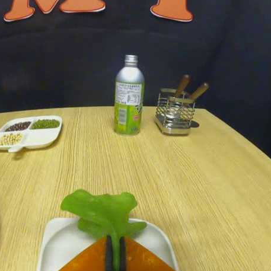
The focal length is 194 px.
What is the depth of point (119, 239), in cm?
13.7
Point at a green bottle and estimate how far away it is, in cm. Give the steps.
Location: (128, 98)
Edges: (114, 93), (143, 95)
Size in pixels = √((143 − 114)² + (95 − 93)²) = 29 px
Real size ≈ 6.5 cm
Depth = focal length × real size ÷ size in pixels = 194 × 6.5 ÷ 29 = 43.5 cm
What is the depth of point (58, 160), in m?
0.370
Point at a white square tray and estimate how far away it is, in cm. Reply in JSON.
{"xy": [64, 241], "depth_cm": 20.3}
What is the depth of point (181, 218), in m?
0.240
